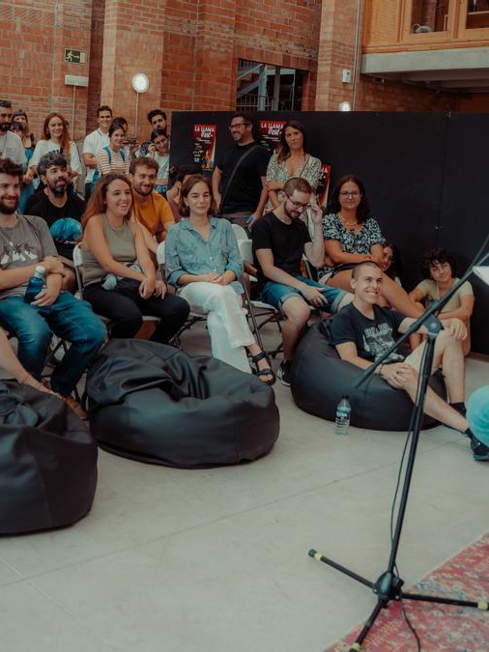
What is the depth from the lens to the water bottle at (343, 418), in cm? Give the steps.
Edges: (345, 397), (341, 434)
True size across the view ~ 19.6 cm
Size in pixels = sqrt((345 - 341)**2 + (434 - 397)**2) = 37 px
Focal length ~ 870 px
Distance from the camera = focal length * true size / size in pixels = 870 * 19.6 / 37 = 460.9 cm
